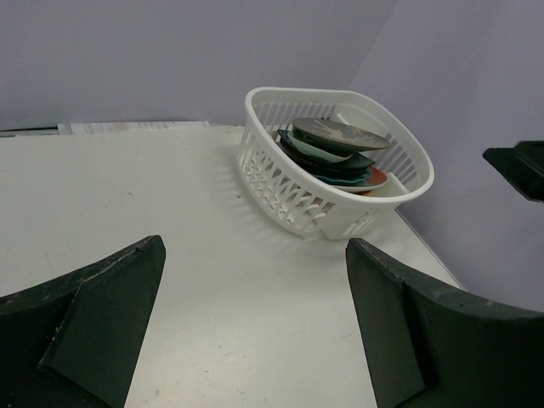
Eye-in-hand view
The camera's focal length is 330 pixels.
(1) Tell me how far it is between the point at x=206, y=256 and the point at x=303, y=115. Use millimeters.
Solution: Approx. 411 mm.
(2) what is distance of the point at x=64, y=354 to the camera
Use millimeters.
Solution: Approx. 79 mm.
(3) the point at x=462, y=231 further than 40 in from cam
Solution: No.
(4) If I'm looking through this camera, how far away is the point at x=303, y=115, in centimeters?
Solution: Approx. 77.5 cm.
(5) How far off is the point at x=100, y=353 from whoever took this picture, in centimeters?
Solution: Approx. 9.5 cm.
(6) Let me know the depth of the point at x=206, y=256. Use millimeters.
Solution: Approx. 562 mm.
